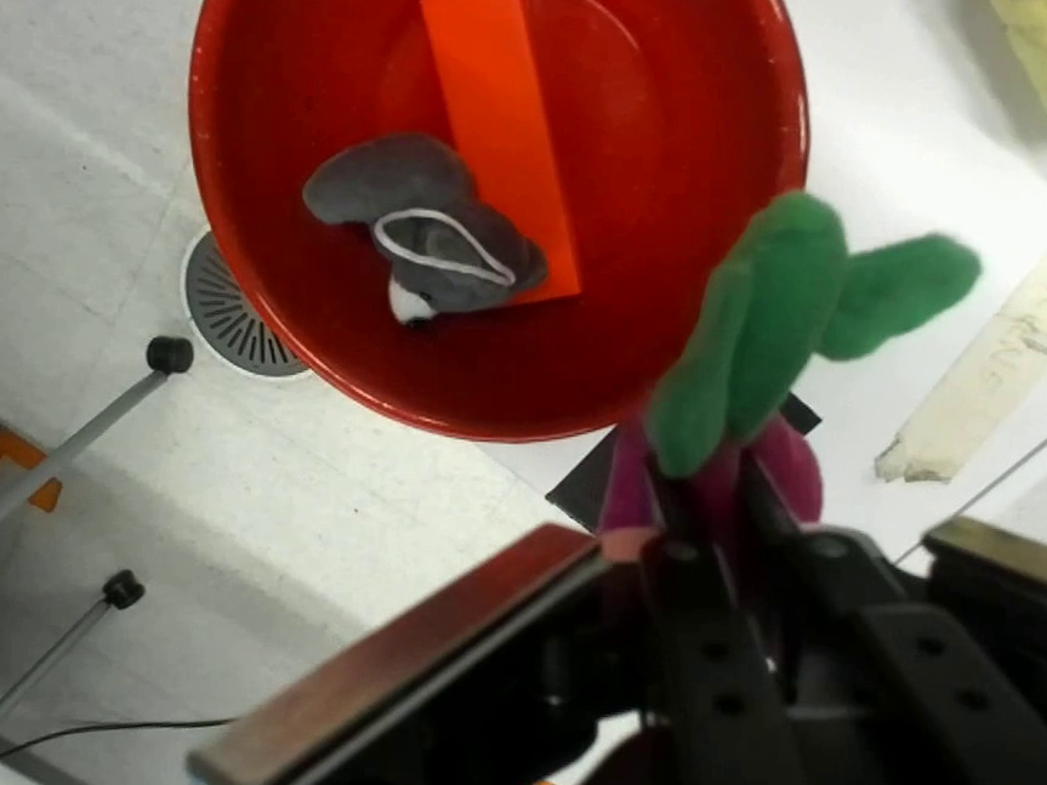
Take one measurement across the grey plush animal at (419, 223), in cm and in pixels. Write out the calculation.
Real size ≈ 5.6 cm
Edge pixels: (357, 145), (488, 308)
Apparent size = √((488 − 357)² + (308 − 145)²) = 209 px
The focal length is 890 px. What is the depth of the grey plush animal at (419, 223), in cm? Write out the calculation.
Distance = focal length × real size / apparent size = 890 × 5.6 / 209 = 23.8 cm
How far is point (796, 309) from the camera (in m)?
0.145
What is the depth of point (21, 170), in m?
1.264
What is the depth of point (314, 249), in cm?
26.9
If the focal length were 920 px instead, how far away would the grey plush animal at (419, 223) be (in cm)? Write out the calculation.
Distance = focal length × real size / apparent size = 920 × 5.6 / 209 = 24.7 cm
